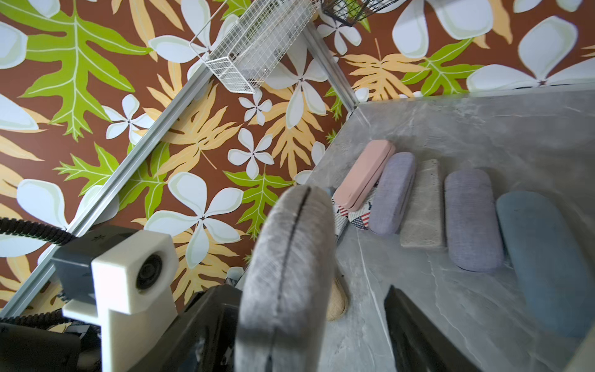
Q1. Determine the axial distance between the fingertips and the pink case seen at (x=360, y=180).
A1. 33.4 centimeters.

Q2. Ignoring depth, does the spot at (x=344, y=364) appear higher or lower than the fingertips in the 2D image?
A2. In the 2D image, the spot at (x=344, y=364) appears lower than the fingertips.

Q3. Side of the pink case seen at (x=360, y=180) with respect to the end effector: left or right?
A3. It's right for the pink case seen at (x=360, y=180).

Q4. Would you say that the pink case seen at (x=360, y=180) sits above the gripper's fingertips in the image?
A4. Yes.

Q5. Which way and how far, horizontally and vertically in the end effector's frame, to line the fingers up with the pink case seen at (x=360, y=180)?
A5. Move the gripper 13.1 centimeters right and 9.8 centimeters down.

